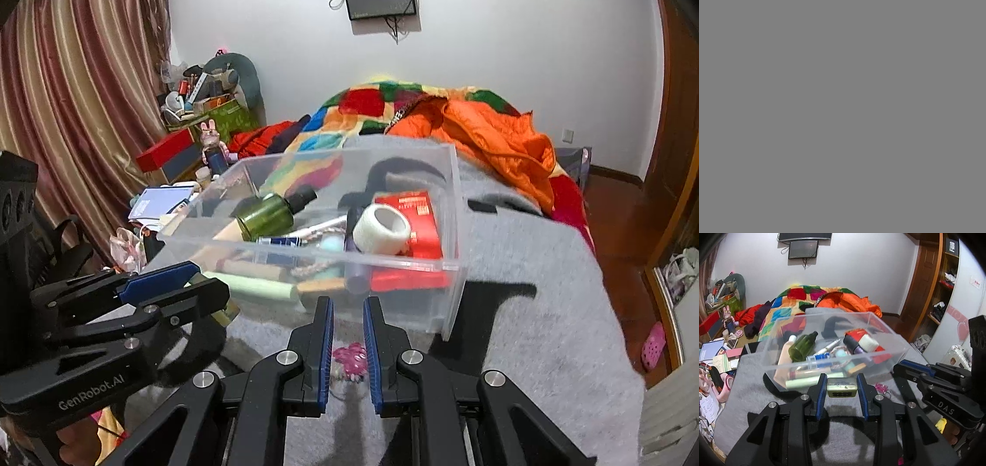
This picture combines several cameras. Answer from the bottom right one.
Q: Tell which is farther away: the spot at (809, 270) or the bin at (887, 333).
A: The spot at (809, 270).
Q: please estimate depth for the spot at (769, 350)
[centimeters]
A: Approximately 16.1 cm.
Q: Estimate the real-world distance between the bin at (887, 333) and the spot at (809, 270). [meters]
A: Approximately 1.639 m.
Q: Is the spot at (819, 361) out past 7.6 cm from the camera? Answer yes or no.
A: Yes.
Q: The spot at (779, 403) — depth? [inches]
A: Approximately 5.8 in.
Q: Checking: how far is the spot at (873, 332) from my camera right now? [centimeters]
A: Approximately 29.9 cm.
